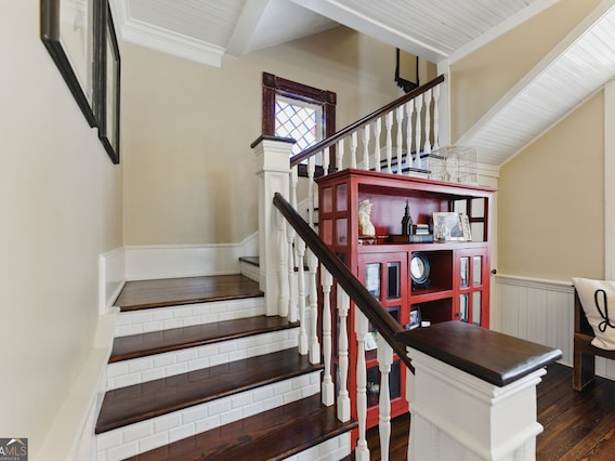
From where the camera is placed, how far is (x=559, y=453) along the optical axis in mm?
1769

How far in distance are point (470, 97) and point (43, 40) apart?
307 cm

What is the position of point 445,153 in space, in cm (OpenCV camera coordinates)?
(124, -69, 268)

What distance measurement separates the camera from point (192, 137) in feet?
9.03

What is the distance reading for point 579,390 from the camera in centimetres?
241

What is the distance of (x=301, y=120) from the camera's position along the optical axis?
3452mm

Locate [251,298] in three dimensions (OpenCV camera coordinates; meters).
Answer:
(-0.36, 0.43, 1.90)

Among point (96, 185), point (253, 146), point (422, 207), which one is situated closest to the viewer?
point (96, 185)

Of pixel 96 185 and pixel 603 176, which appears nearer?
pixel 96 185

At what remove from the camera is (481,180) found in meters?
3.15

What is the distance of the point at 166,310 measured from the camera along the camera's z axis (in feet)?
5.51

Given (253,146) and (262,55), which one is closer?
(253,146)

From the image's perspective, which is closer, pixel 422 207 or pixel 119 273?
pixel 119 273

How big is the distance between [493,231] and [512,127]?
1083 millimetres

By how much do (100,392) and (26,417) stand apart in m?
0.68

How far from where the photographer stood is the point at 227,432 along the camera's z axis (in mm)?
1291

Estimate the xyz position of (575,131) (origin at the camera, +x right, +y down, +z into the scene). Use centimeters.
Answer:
(247, -91, 276)

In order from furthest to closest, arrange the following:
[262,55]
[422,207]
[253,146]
[262,55]
[422,207]
[253,146]

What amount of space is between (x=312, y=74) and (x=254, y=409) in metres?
3.36

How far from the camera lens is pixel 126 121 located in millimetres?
2477

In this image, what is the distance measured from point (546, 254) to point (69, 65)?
3723 mm

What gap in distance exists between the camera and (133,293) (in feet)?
6.33

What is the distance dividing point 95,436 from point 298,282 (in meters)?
1.10
